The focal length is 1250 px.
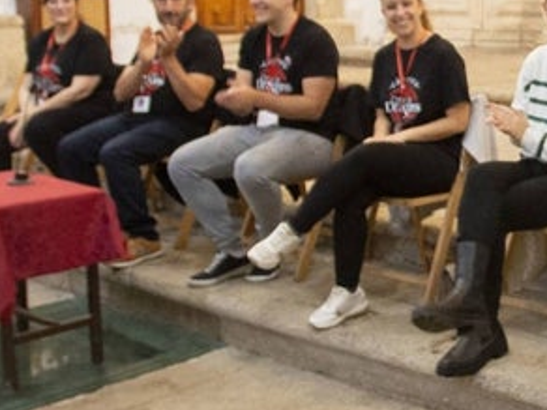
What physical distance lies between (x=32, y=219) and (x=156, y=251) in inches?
47.5

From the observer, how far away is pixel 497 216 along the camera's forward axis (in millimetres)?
3875

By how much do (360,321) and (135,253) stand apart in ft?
4.19

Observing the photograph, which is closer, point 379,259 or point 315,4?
point 379,259

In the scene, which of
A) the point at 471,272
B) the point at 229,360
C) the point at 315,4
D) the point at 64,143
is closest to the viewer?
the point at 471,272

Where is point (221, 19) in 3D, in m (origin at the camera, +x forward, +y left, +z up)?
(9.84, 0.40, 1.45)

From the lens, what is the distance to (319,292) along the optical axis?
4.79m

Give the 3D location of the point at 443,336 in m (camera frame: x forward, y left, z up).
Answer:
(4.19, -0.57, -0.44)

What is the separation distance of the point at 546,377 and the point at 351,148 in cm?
141

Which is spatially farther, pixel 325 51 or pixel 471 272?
pixel 325 51

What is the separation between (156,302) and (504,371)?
173 cm

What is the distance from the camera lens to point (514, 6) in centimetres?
1032

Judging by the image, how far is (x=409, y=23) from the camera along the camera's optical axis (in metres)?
4.48

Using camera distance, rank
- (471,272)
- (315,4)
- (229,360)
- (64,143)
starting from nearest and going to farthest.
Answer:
1. (471,272)
2. (229,360)
3. (64,143)
4. (315,4)

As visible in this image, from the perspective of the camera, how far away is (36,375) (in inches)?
173

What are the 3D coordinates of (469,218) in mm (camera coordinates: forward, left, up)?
(3904, -609, -41)

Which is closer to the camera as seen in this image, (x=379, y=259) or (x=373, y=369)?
(x=373, y=369)

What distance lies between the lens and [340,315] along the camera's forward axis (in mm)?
4356

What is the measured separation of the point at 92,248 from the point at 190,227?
44.2 inches

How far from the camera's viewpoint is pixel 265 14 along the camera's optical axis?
4.97m

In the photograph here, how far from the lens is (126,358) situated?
4.58 meters

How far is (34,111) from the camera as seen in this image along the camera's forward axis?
5.91m

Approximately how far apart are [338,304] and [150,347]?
0.79m
